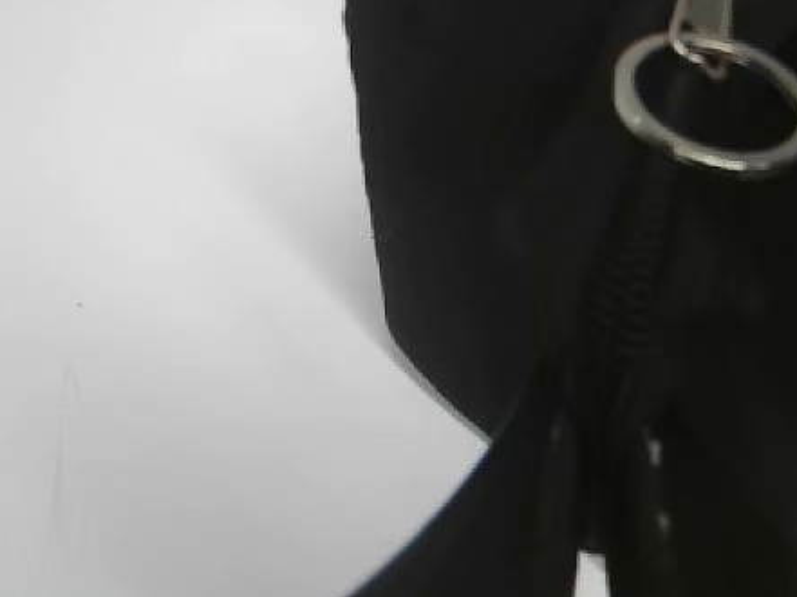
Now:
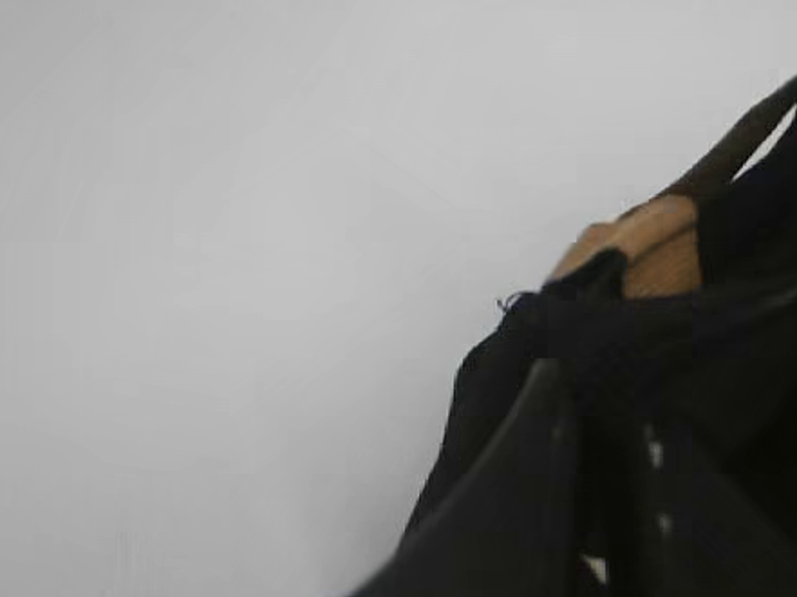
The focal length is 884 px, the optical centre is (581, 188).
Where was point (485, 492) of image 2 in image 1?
on the gripper
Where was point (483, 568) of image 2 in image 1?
on the gripper
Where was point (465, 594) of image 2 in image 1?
on the gripper
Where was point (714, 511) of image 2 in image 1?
on the gripper
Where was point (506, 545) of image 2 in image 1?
on the gripper
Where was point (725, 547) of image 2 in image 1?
on the gripper
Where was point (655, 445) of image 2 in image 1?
on the gripper
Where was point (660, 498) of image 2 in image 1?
on the gripper
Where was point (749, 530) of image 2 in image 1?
on the gripper
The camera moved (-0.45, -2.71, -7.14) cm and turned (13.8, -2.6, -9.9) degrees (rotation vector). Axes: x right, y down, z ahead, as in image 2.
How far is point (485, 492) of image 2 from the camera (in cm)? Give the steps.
In image 1: it moves with the camera, so can't triangulate
Depth ~ 8.3 cm
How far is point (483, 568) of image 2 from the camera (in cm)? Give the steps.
In image 1: it moves with the camera, so can't triangulate
Depth ~ 7.1 cm
